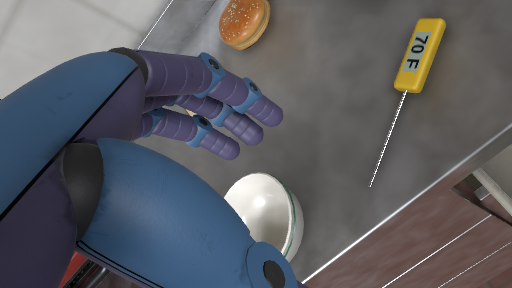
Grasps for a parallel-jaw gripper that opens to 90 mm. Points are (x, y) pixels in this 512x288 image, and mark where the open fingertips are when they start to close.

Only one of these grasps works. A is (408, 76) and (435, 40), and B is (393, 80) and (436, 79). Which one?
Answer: B

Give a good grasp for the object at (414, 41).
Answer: [[389, 86], [437, 82]]

